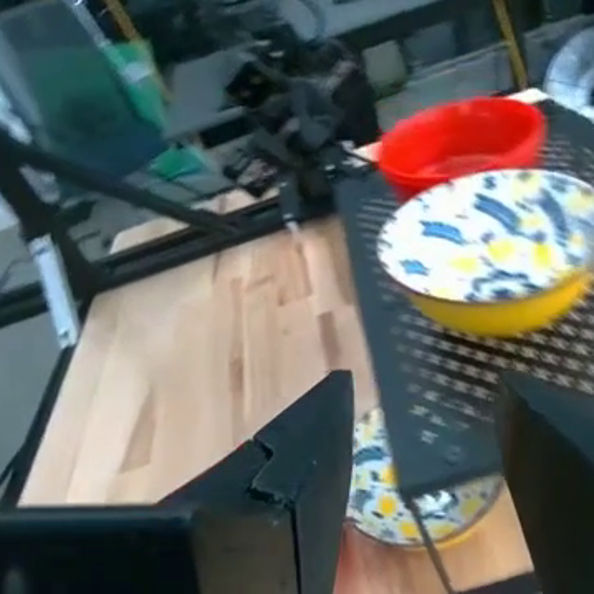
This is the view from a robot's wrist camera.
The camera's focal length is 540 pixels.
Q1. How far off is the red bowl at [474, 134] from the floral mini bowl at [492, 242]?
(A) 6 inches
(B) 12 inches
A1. A

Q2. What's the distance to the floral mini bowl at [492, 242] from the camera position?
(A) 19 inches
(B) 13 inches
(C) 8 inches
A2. B

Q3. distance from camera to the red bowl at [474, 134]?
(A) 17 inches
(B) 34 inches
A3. A

